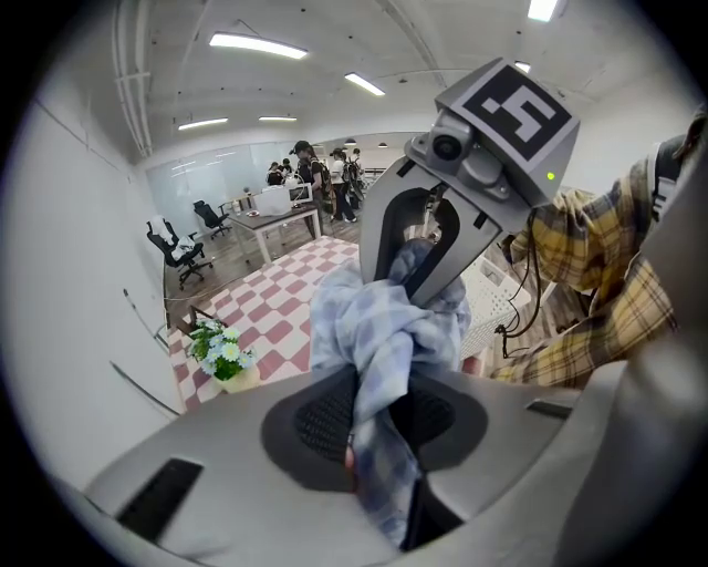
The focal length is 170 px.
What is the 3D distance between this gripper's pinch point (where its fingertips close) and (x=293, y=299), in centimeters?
55.4

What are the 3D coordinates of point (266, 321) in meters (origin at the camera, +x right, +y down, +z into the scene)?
(-0.336, 0.148, 0.502)

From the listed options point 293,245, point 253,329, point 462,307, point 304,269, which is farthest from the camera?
point 293,245

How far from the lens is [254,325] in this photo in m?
0.489

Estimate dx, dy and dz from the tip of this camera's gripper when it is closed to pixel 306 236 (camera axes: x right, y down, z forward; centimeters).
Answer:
(-111.9, -83.4, 289.1)

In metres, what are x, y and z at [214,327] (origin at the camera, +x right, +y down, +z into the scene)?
(-0.353, 0.115, 0.300)

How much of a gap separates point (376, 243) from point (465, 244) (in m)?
0.060

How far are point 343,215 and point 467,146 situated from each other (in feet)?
12.417

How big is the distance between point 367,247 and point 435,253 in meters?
0.048

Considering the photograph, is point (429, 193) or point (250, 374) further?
point (250, 374)

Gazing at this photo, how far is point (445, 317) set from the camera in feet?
0.357

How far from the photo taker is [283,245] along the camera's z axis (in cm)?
272.1

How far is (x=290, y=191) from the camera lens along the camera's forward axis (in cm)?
175.9

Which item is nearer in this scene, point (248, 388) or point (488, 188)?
point (488, 188)

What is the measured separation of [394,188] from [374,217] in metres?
0.025

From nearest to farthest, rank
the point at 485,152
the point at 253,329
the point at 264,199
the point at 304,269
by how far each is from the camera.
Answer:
the point at 485,152 → the point at 253,329 → the point at 304,269 → the point at 264,199

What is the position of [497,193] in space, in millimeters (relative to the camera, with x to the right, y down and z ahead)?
(87, -56, 86)

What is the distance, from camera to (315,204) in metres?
1.891

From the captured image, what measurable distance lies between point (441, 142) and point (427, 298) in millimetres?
100

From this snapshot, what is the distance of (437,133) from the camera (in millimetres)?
77

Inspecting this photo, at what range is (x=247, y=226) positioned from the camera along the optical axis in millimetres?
1404

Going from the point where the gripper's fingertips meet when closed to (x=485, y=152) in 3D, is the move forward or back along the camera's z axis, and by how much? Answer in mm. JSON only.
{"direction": "back", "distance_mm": 30}

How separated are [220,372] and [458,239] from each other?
0.474 metres

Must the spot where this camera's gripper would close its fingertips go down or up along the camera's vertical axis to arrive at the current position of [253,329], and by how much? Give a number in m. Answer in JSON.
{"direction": "down", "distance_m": 0.117}

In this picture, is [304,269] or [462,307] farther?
[304,269]

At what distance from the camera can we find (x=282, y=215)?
159.6 centimetres

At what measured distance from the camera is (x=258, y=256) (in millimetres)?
2443
